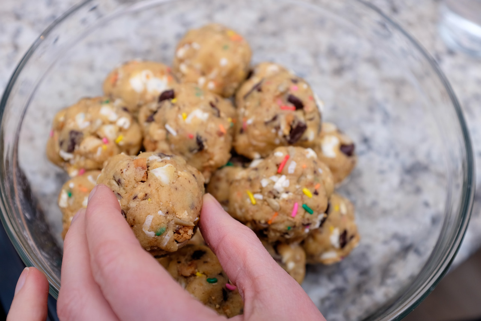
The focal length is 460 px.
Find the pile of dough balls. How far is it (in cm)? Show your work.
Pixel: (215, 151)
Edges: (61, 110), (352, 207)
Size in pixels = sqrt((352 - 61)^2 + (207 - 110)^2) = 307 px
True size ≈ 13.8 cm
Distance from the camera = focal length * true size / size in pixels = 460 * 13.8 / 307 = 20.7 cm
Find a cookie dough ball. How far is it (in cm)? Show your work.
Pixel: (282, 195)
Edges: (234, 216), (329, 171)
Size in pixels = sqrt((329 - 234)^2 + (216 - 171)^2) = 105 px
True size ≈ 4.4 cm
Distance from the camera = focal length * true size / size in pixels = 460 * 4.4 / 105 = 19.3 cm
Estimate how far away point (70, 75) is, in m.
0.257
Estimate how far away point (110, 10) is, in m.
0.260
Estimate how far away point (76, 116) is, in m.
0.210
